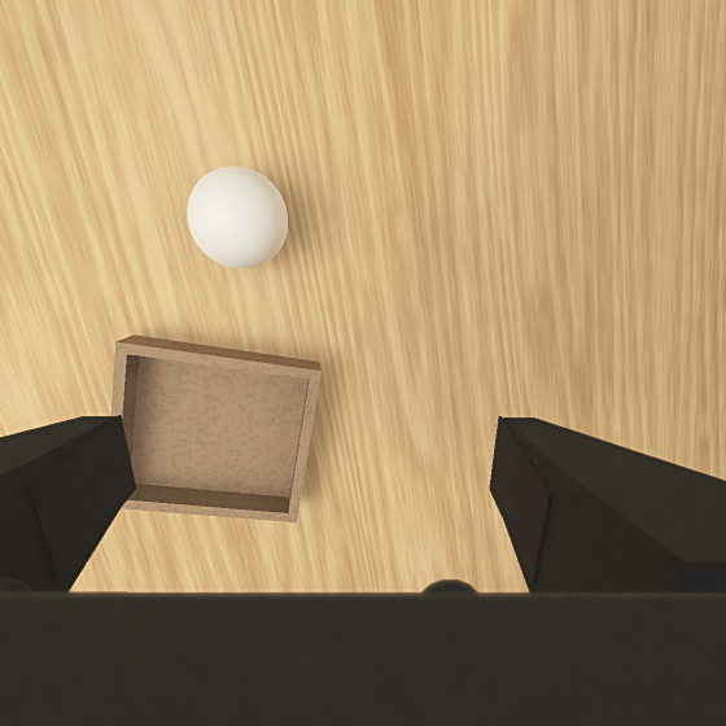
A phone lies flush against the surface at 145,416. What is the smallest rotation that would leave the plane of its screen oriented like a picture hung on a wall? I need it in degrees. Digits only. 90
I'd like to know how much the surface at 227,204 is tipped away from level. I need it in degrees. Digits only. 10
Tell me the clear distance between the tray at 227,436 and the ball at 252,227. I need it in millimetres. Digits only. 39
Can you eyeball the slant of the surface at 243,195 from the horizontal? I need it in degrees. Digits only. 24
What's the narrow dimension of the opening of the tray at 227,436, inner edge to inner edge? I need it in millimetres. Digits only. 68
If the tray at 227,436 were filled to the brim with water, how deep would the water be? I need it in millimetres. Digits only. 15
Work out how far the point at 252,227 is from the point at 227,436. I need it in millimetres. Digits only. 104
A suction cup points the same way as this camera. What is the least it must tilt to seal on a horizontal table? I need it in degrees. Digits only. 15
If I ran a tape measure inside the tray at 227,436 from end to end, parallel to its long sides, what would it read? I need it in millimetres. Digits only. 78
